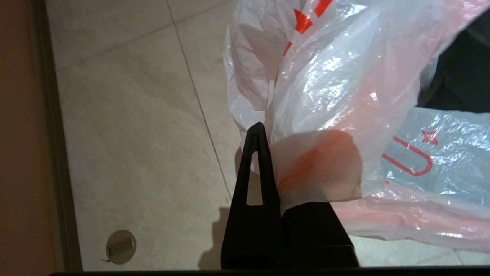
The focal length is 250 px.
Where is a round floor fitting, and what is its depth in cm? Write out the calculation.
Position in the image: (120, 246)
Edge pixels: (105, 247), (136, 247)
Apparent size = 136 - 105 = 31 px
Physical size ≈ 5.9 cm
Depth = focal length · physical size / apparent size = 250 · 5.9 / 31 = 47.6 cm
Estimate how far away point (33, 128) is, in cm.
48.3
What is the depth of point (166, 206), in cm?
46.4
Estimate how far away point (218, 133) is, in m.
0.485
